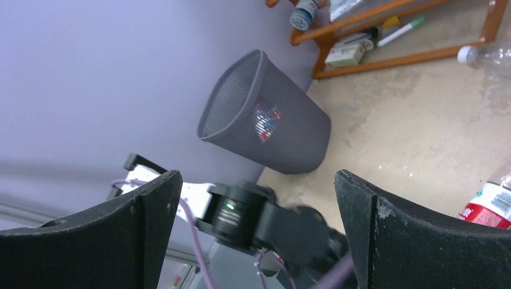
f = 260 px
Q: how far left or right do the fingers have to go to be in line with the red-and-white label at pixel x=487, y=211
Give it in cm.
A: right 32.0
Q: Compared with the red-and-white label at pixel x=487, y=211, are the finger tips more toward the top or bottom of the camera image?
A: top
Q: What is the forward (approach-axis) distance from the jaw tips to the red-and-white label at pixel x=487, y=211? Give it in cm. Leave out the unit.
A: 7.5
